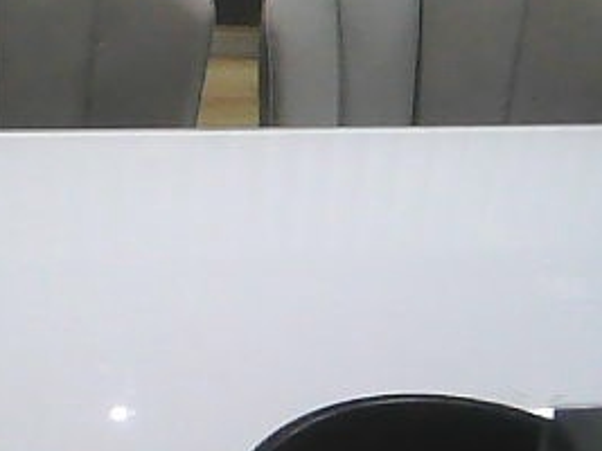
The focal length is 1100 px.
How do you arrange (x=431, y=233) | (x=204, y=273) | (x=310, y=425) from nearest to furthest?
(x=310, y=425) → (x=204, y=273) → (x=431, y=233)

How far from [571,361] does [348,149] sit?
0.312 m

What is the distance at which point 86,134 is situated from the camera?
2.847ft

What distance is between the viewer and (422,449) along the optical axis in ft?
1.427

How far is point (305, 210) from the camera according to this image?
78.2cm

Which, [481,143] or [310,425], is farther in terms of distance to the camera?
[481,143]

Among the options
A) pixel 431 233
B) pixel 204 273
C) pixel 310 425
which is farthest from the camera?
pixel 431 233

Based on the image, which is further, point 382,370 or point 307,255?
point 307,255

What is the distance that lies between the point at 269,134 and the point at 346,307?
0.275 metres

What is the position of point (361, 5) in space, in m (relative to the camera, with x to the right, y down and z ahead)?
(0.073, -0.265, 1.333)

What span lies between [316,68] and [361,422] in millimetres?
904

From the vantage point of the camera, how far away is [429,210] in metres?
0.804

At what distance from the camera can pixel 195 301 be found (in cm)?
65.5

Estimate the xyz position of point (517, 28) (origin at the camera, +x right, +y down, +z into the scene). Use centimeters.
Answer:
(26.6, -24.3, 137.7)

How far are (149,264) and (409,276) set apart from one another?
0.165 meters

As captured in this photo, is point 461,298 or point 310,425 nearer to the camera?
point 310,425

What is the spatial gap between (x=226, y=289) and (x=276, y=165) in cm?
20.1

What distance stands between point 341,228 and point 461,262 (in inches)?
3.33

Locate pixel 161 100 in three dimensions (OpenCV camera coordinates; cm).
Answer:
(-16.0, -14.3, 125.3)

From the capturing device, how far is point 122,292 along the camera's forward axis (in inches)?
25.75

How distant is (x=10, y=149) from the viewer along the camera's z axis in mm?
825

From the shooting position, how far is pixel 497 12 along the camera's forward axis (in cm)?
137.4

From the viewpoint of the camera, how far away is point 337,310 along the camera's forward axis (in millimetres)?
662
